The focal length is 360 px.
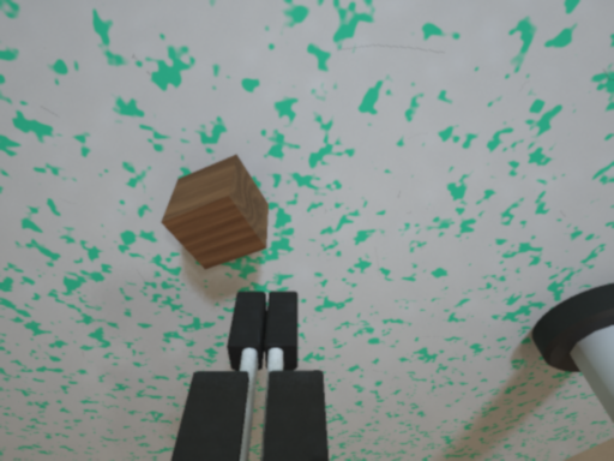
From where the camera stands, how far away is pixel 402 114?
0.152 metres

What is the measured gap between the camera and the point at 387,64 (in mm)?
138

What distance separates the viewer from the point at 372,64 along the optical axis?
138mm

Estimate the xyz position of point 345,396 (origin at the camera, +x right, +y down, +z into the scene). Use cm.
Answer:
(3.7, 15.6, 33.6)

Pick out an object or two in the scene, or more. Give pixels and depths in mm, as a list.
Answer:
- cube [218,213]: 142 mm

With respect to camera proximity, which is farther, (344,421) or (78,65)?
(344,421)

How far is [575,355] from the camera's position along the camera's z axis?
0.831ft

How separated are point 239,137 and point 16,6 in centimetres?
8.4

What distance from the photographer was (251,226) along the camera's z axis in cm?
14.8

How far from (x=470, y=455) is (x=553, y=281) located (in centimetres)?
36.6

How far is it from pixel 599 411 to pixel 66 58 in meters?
0.551

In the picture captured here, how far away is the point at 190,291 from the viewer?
0.730 feet

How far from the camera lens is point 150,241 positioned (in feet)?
0.634

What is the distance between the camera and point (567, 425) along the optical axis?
41.8 centimetres

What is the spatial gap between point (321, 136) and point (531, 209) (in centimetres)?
12.3

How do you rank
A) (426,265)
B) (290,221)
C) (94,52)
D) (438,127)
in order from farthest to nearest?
(426,265) → (290,221) → (438,127) → (94,52)

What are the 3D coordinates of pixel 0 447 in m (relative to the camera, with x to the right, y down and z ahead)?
(-0.323, 0.228, 0.377)

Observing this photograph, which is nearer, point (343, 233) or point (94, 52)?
point (94, 52)
